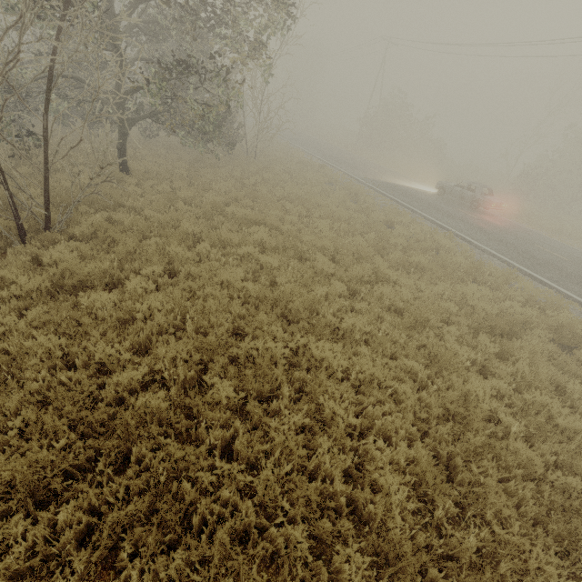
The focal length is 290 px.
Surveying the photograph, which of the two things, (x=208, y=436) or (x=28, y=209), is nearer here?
(x=208, y=436)

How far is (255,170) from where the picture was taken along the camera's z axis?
16.3 metres

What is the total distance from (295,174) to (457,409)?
16490mm

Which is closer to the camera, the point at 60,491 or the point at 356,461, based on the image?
the point at 60,491

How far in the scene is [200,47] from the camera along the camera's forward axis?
42.0ft

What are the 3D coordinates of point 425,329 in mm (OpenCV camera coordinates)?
(3203, 923, 6949)

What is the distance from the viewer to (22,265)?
5.48m

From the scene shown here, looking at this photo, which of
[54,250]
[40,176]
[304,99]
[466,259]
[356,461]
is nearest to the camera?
[356,461]

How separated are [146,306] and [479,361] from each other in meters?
6.74

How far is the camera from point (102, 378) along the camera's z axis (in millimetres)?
4348

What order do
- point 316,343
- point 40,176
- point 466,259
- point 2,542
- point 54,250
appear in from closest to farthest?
point 2,542 → point 316,343 → point 54,250 → point 40,176 → point 466,259

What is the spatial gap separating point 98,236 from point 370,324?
7.46 metres

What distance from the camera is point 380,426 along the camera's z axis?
451 cm

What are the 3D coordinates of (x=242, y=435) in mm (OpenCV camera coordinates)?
(-657, 1946, 3930)

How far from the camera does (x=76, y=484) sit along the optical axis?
3047 mm

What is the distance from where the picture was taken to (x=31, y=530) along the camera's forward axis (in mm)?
2795

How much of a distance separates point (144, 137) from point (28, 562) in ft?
65.3

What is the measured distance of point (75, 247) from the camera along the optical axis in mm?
6398

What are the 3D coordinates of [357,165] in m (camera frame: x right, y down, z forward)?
(5.80, -10.84, 25.23)

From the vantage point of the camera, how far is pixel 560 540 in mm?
3652

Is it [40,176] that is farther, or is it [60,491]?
[40,176]

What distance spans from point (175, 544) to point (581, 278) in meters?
15.2
